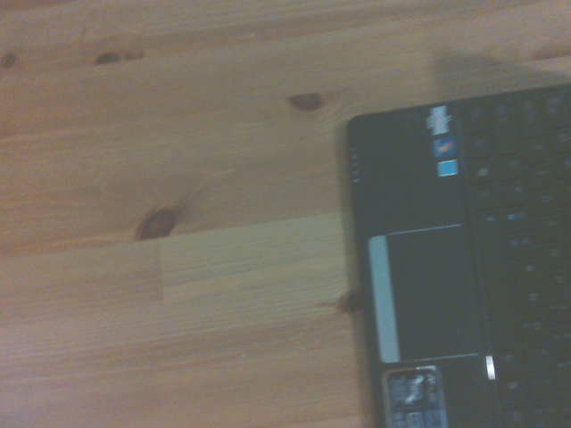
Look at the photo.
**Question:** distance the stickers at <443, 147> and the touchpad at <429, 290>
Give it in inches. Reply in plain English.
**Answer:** Measured point to point, the stickers at <443, 147> and the touchpad at <429, 290> are 3.9 in apart.

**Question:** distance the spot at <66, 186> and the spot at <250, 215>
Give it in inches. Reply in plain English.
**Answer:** Measured point to point, the spot at <66, 186> and the spot at <250, 215> are 5.5 in apart.

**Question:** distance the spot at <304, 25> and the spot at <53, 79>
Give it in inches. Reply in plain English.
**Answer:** Measured point to point, the spot at <304, 25> and the spot at <53, 79> are 7.9 in apart.

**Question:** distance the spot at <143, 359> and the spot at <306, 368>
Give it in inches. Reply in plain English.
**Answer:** Measured point to point, the spot at <143, 359> and the spot at <306, 368> are 4.5 in apart.

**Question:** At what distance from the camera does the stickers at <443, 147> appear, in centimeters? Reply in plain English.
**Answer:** In camera coordinates, the stickers at <443, 147> has a depth of 37.6 cm.

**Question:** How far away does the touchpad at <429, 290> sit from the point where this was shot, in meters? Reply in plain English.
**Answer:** The estimated depth of the touchpad at <429, 290> from the camera is 0.361 m.

